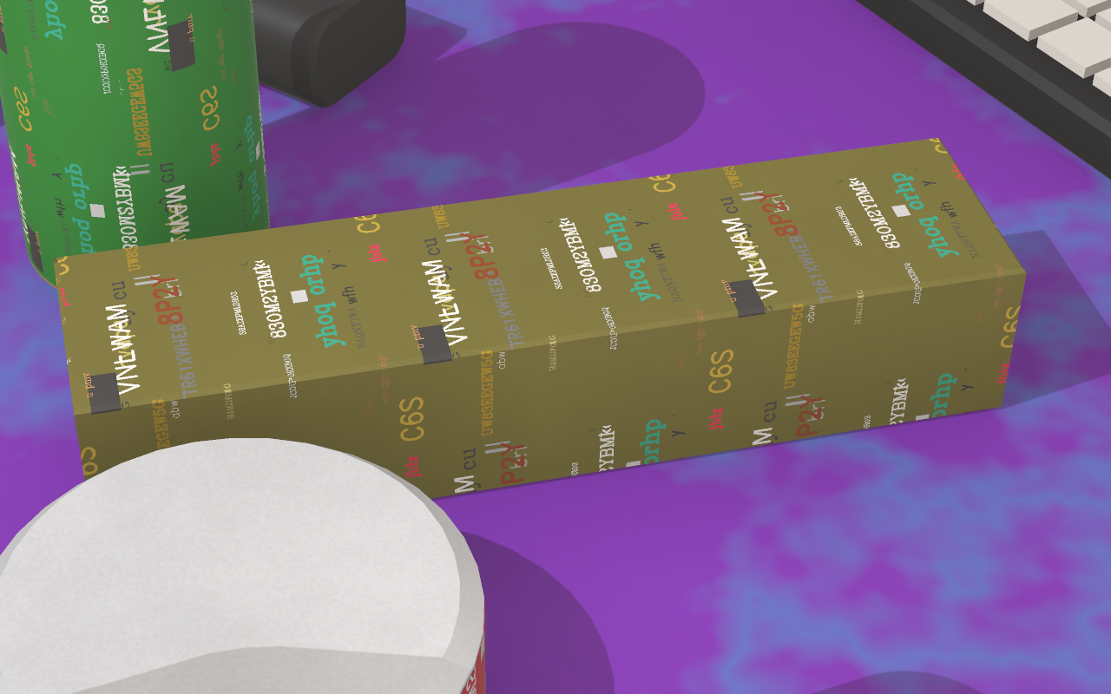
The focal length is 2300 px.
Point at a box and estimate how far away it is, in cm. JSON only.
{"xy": [559, 323], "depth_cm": 43.4}
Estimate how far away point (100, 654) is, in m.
0.37
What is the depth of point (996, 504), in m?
0.45
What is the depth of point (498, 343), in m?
0.43
